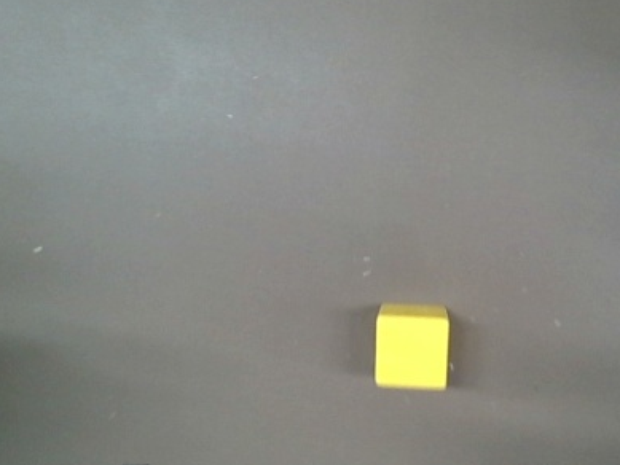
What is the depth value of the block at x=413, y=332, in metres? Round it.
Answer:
0.42 metres
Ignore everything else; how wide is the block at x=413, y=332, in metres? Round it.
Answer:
0.05 metres
